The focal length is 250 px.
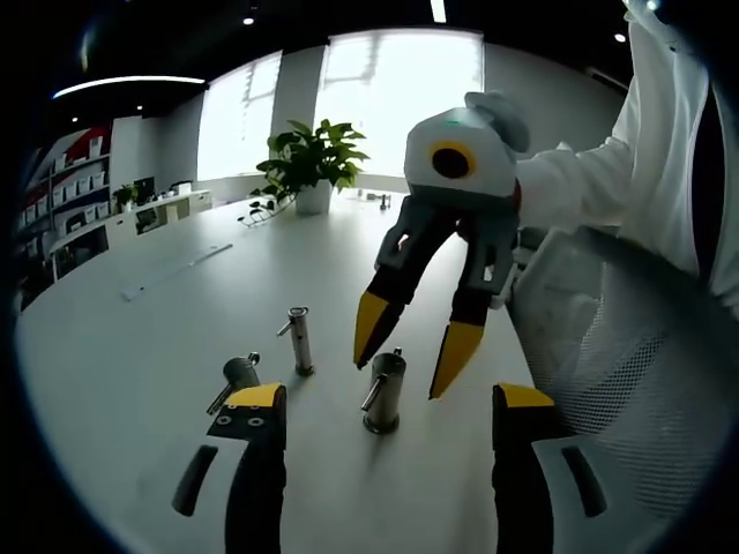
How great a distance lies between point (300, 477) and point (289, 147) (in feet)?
2.954

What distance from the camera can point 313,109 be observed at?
211.0cm

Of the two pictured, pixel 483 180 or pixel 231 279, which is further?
pixel 231 279

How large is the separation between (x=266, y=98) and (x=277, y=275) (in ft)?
10.720

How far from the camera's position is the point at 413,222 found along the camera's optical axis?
17.3cm

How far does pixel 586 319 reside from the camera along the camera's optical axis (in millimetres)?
218

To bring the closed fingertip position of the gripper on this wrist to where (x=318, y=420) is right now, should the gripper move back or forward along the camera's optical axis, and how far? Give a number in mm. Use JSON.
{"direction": "forward", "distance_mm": 42}

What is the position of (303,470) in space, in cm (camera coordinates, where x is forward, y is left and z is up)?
(11.7, 5.3, -12.2)

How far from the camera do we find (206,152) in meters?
2.706

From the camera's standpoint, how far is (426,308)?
1.050ft

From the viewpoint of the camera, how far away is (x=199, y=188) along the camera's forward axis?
9.749 feet

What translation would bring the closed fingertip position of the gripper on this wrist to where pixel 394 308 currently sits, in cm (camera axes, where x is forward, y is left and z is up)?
(4.2, -0.2, 4.1)

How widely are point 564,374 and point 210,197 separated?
3.529 meters

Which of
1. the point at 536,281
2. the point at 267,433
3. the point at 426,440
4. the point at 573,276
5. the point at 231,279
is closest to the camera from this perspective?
the point at 267,433

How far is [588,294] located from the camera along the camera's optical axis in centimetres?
22.6

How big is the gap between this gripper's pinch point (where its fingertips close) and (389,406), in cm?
3.7

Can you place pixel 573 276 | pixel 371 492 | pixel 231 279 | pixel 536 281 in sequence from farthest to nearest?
pixel 231 279 → pixel 536 281 → pixel 573 276 → pixel 371 492

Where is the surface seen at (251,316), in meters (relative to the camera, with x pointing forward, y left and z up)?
(0.262, 0.162, -0.042)

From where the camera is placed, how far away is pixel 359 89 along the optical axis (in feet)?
6.458

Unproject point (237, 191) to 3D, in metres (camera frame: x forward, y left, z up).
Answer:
(2.814, 2.082, 1.283)

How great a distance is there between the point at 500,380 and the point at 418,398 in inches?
3.43

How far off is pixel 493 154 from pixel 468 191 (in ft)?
0.098

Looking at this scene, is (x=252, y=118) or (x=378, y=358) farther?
(x=252, y=118)

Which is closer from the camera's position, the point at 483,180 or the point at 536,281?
the point at 483,180

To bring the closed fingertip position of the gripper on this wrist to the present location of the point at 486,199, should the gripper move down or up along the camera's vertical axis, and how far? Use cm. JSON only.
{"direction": "up", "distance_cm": 11.2}

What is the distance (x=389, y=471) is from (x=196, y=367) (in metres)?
0.195

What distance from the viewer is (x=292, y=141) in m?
0.699
